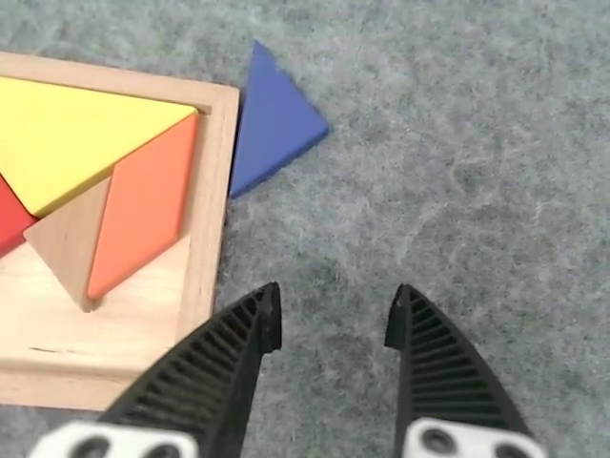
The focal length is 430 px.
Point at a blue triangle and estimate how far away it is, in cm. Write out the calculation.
Position in the image: (272, 119)
Opposite edges: (240, 118), (327, 133)
Size in pixels = √((327 - 240)² + (133 - 118)²) = 88 px
Actual size ≈ 3.5 cm
Distance from the camera = focal length × actual size / size in pixels = 430 × 3.5 / 88 = 17.1 cm
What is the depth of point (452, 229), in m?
0.18
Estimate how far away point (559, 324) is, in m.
0.17
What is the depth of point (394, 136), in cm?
18.3
